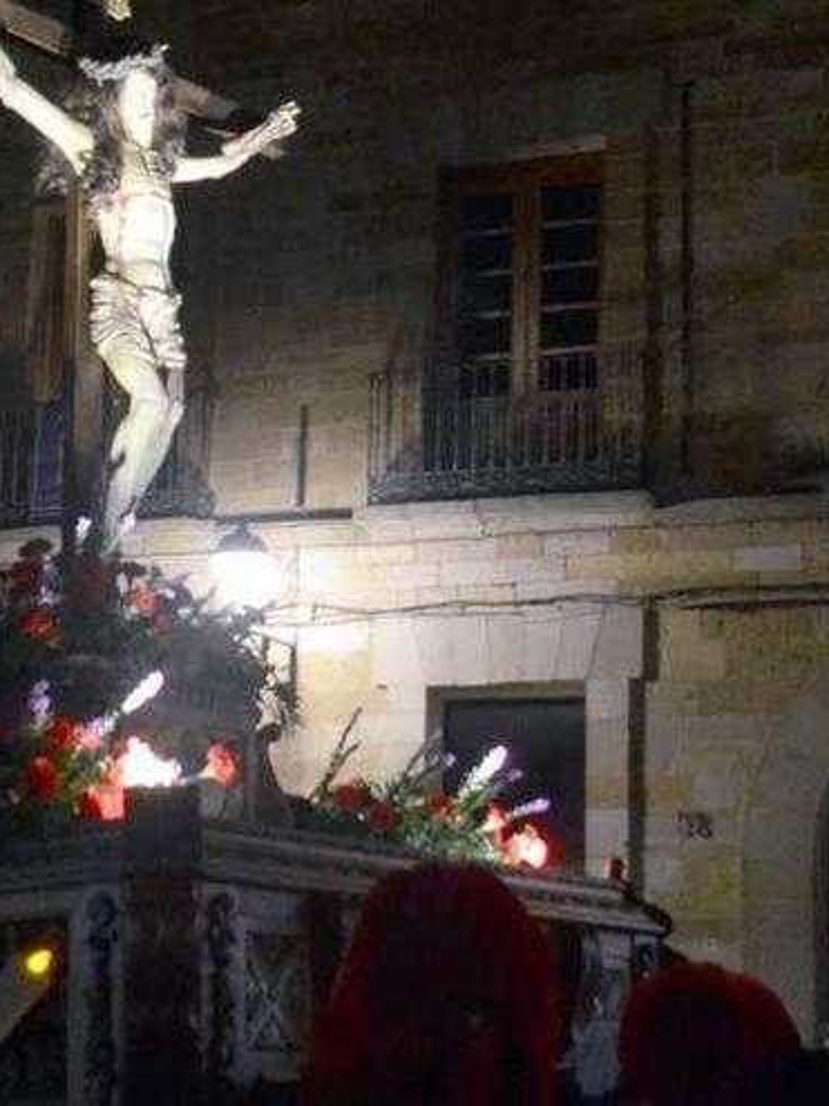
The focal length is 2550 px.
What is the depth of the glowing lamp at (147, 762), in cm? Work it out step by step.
Edge pixels: (116, 766), (181, 766)
Actual size: about 22.1 cm
Apparent size = 181 - 116 = 65 px
Depth = focal length * actual size / apparent size = 2550 * 22.1 / 65 = 867.0 cm
